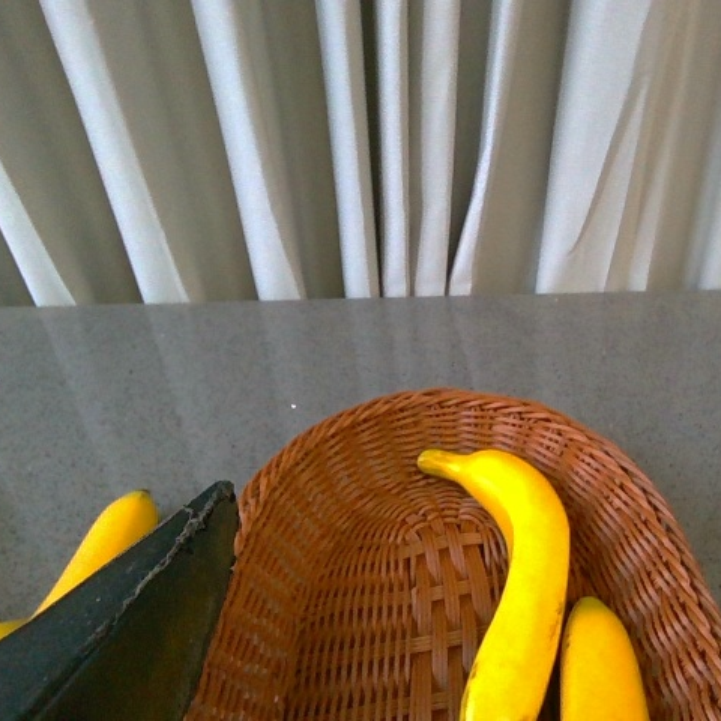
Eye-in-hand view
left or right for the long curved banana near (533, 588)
Right.

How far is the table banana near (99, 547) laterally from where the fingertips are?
198 mm to the left.

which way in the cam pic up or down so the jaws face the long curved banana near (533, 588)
Down.

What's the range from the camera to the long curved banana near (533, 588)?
288 mm.

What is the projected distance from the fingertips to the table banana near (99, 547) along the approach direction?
163 mm.

